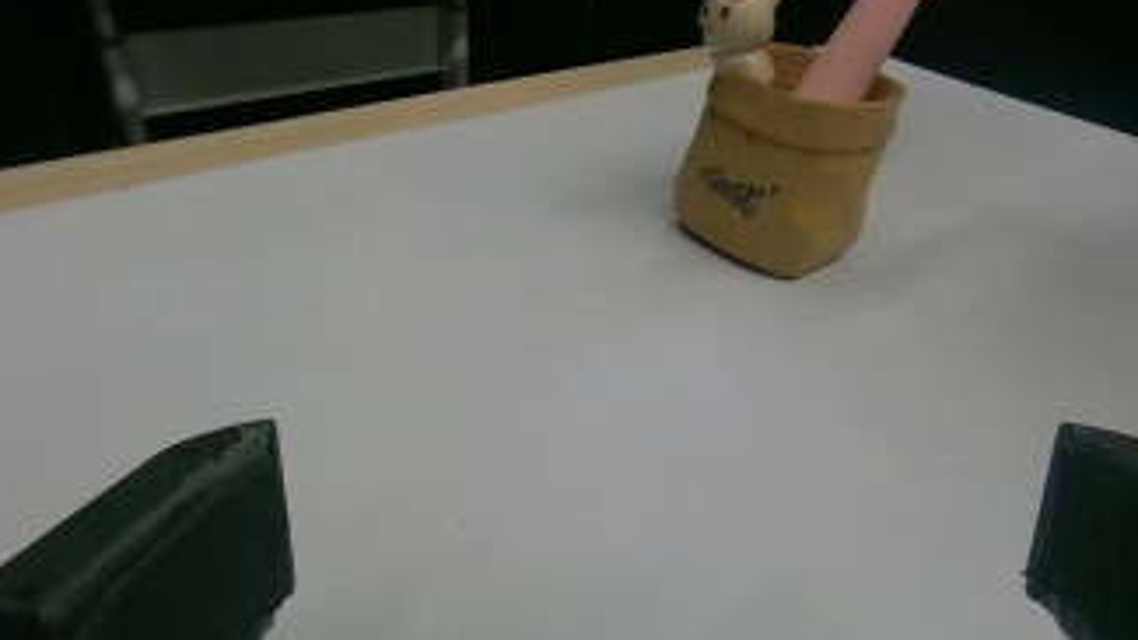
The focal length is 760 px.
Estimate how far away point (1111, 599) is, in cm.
7.3
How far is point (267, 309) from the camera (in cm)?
27.8
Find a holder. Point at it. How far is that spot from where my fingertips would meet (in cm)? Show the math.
Where the fingertips would meet: pixel (656, 449), depth ≈ 11.4 cm
Holder: pixel (786, 152), depth ≈ 29.9 cm
Ahead = object depth - fingertip depth = 29.9 - 11.4 = 18.5 cm
Right of the fingertips ≈ 6.7 cm
Down from the fingertips ≈ -10.5 cm
Total distance = √(ahead² + right² + down²) = √(18.5² + 6.7² + (-10.5)²) = 22.3 cm
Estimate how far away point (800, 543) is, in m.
0.217
